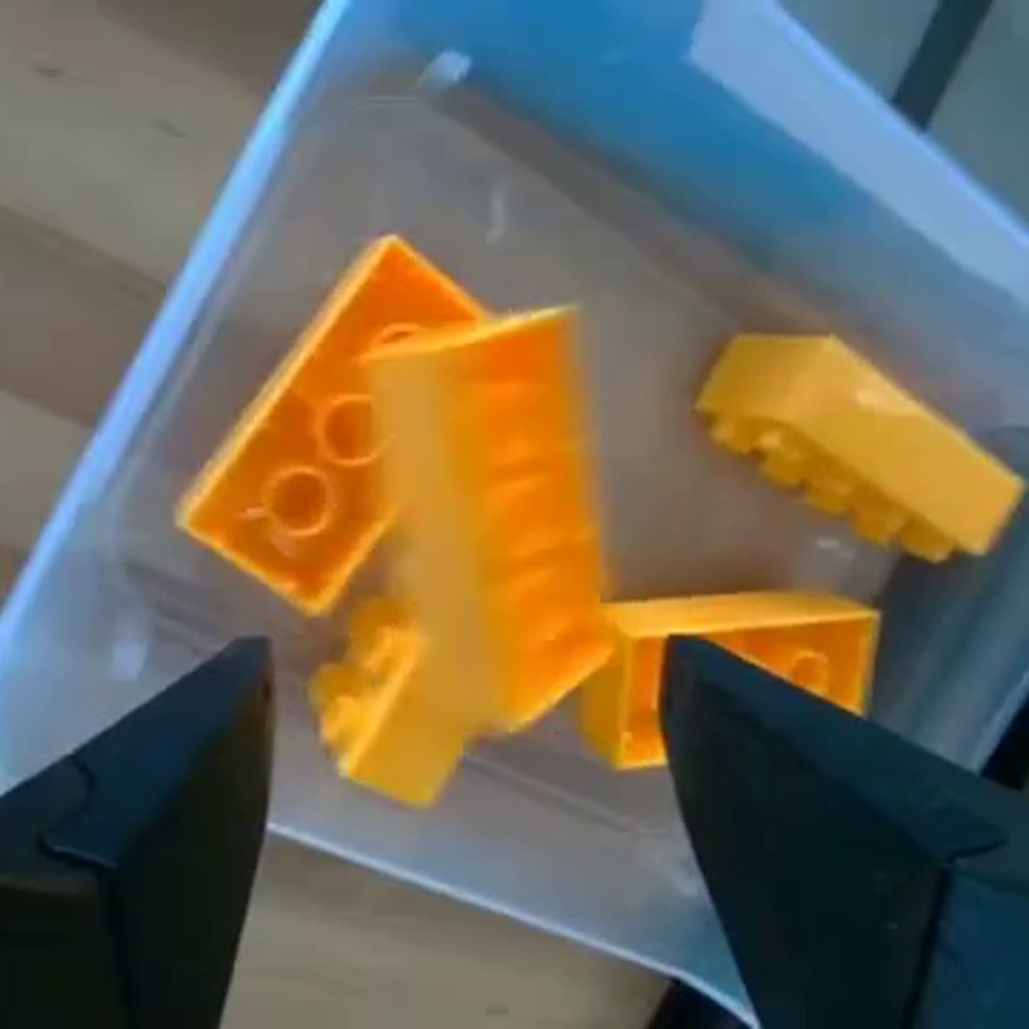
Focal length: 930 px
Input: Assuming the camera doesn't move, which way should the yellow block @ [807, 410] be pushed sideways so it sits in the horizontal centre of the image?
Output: left
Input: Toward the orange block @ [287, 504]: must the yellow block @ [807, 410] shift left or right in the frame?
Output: left
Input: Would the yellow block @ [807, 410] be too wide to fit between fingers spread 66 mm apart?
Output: nope
